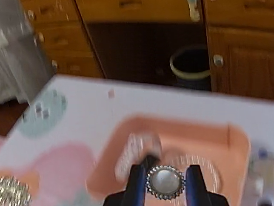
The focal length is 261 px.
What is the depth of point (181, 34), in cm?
133.7
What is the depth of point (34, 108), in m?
0.483
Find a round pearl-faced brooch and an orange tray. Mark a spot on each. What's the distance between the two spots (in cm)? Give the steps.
Round pearl-faced brooch: at (165, 183), depth ≈ 12.6 cm
Orange tray: at (232, 143), depth ≈ 32.9 cm
Gap in the image plane ≈ 8.9 cm
Depth gap = 32.9 - 12.6 = 20.3 cm
Total distance = √(gap in the image plane² + depth gap²) = √(8.9² + 20.3²) = 22.2 cm
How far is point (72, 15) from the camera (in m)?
0.952
